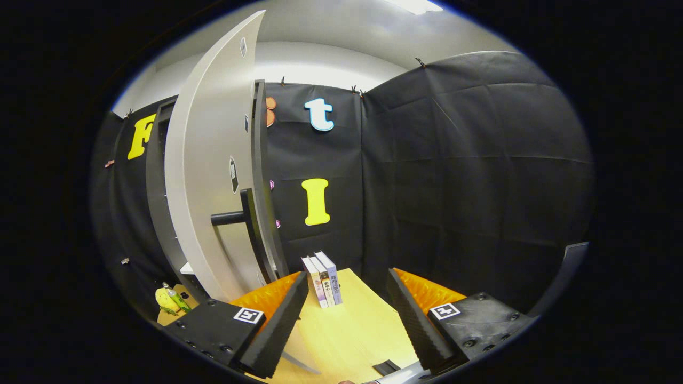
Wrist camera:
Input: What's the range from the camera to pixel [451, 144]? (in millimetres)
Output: around 588 millimetres
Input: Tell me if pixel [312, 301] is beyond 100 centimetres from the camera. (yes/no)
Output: no
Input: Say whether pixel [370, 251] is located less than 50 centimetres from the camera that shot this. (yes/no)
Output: no
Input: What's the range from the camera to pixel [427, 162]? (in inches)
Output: around 27.7 inches
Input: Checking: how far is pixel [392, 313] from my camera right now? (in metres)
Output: around 0.493 metres
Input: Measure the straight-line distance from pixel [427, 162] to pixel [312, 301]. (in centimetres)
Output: around 85.5 centimetres
